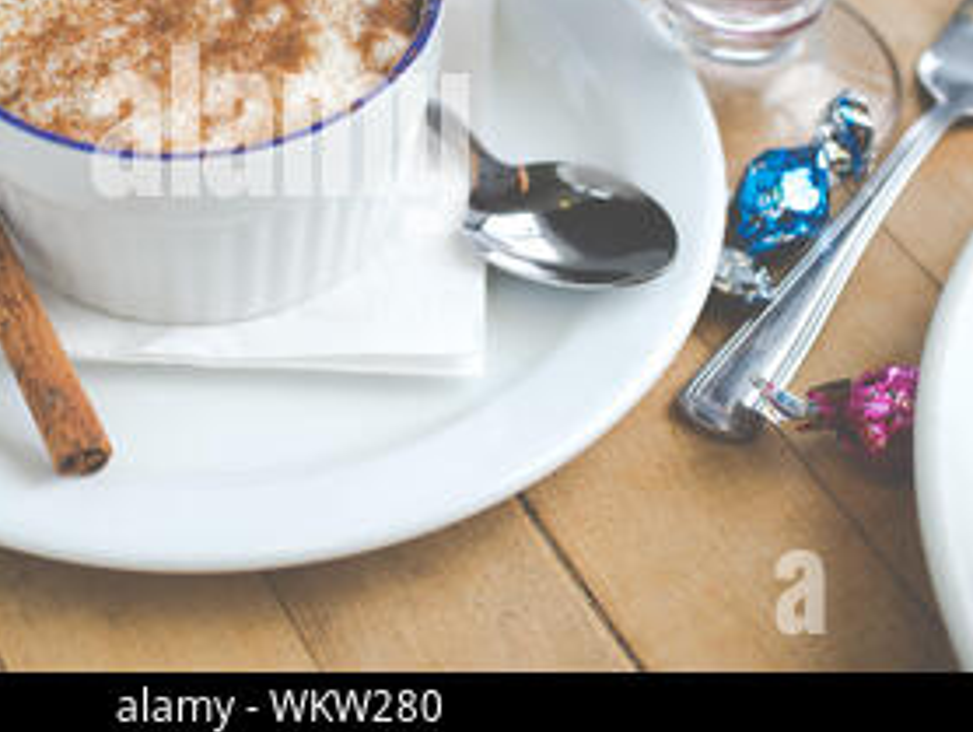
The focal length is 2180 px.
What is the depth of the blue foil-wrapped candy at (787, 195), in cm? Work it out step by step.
Opposite edges: (781, 147), (781, 253)
True size across the view ≈ 2.1 cm
Size in pixels = 253 − 147 = 106 px
Depth = focal length × true size ÷ size in pixels = 2180 × 2.1 ÷ 106 = 43.2 cm
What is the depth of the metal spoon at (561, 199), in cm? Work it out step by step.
Opposite edges: (429, 126), (676, 230)
True size across the view ≈ 5.2 cm
Size in pixels = √((676 − 429)² + (230 − 126)²) = 268 px
Depth = focal length × true size ÷ size in pixels = 2180 × 5.2 ÷ 268 = 42.3 cm
